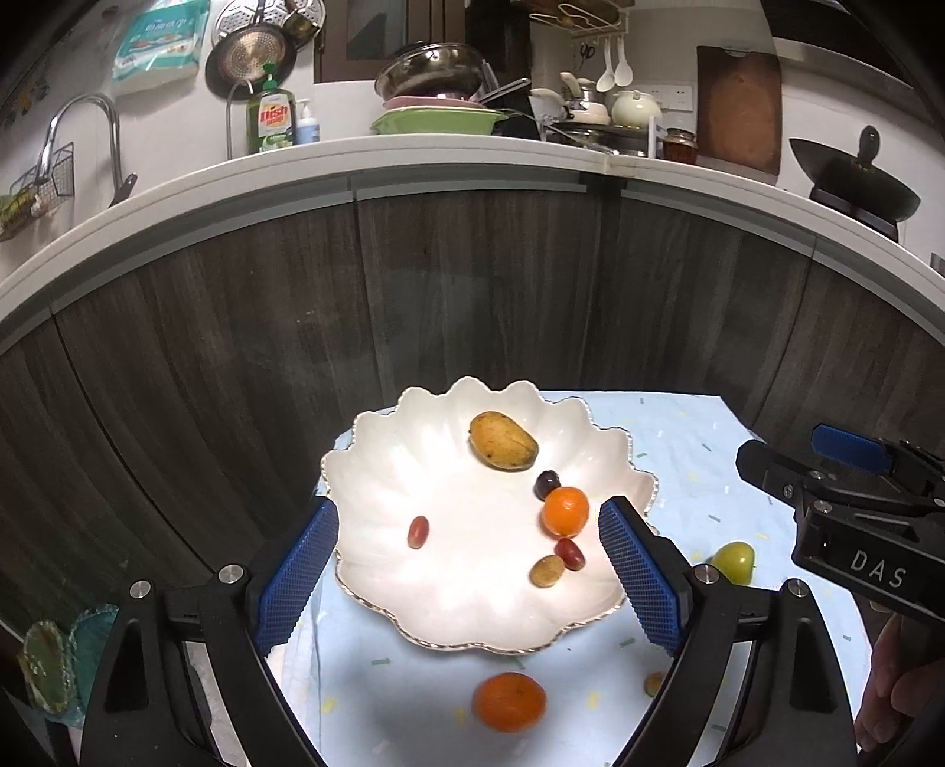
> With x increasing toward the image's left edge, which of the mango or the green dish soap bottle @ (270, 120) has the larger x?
The green dish soap bottle.
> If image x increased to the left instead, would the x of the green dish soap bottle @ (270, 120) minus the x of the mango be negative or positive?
Positive.
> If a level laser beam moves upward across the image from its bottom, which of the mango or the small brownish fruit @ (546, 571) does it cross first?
The small brownish fruit.
